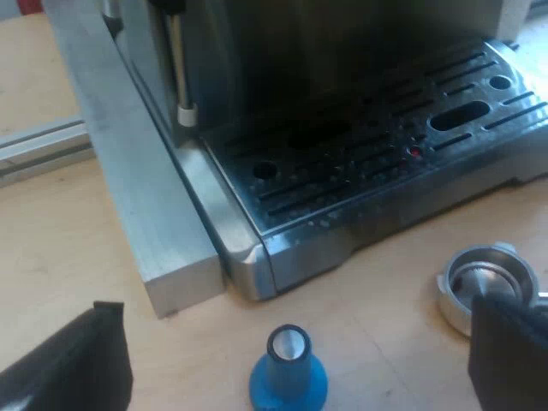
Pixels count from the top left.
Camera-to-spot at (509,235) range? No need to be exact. 42 centimetres, roughly.
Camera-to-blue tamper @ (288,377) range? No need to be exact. 29 centimetres, roughly.
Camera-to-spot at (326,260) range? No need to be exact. 37 centimetres, roughly.
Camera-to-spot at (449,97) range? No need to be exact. 43 centimetres, roughly.
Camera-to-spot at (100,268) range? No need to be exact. 40 centimetres, roughly.
